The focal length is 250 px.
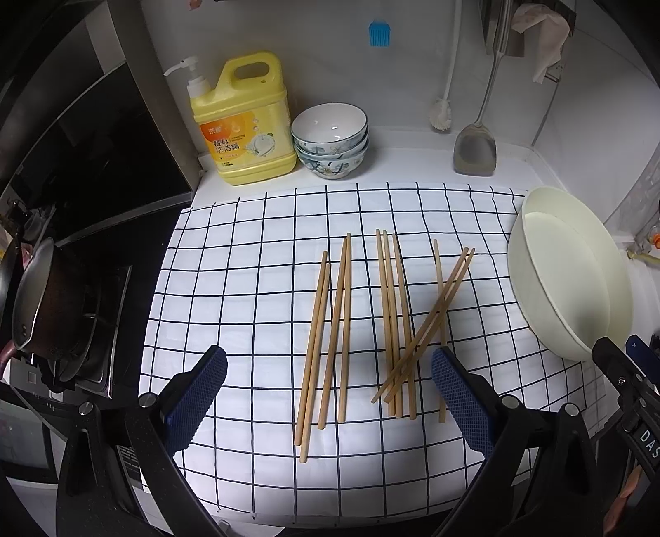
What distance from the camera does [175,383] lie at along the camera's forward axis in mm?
74

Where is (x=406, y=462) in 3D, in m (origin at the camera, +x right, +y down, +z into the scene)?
(0.082, 0.199, 0.209)

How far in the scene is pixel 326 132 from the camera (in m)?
0.356

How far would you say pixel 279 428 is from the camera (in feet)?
0.775

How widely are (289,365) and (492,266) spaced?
306 millimetres

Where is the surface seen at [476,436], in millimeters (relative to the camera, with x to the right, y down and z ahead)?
(49, 53, 61)

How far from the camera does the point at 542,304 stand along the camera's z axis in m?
0.220

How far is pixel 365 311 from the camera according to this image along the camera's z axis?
29.5 centimetres

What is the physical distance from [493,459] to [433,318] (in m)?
0.258

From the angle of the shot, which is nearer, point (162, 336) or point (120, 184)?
point (162, 336)

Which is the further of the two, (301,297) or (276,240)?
(276,240)

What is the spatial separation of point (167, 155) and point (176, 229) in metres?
0.132

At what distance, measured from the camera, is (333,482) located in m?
0.203

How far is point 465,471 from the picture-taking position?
19.1 cm

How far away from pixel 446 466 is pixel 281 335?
0.814 ft

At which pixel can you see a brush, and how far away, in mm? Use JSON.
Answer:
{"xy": [441, 120], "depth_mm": 372}

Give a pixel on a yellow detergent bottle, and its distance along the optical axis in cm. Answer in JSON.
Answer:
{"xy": [243, 124], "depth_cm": 30.3}

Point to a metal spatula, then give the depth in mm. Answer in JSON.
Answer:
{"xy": [474, 153], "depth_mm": 356}

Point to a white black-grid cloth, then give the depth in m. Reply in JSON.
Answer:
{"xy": [256, 289], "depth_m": 0.317}

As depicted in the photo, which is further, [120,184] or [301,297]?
[120,184]

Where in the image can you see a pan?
[45,306]

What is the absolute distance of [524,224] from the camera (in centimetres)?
24.9
